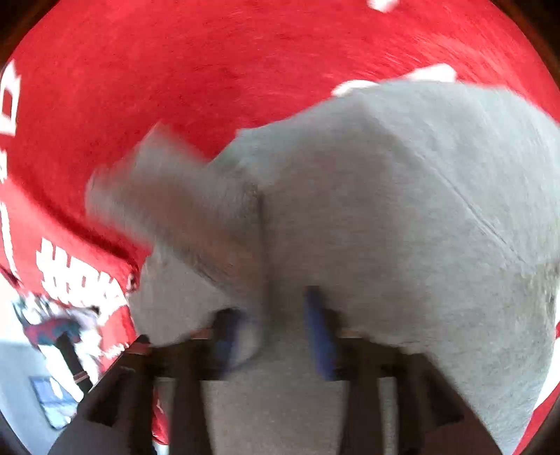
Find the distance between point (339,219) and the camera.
4.9 inches.

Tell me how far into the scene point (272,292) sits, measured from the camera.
5.6 inches.

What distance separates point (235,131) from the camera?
7.1 inches.

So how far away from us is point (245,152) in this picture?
7.0 inches.

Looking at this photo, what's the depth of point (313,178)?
5.5 inches.

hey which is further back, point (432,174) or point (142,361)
Point (432,174).

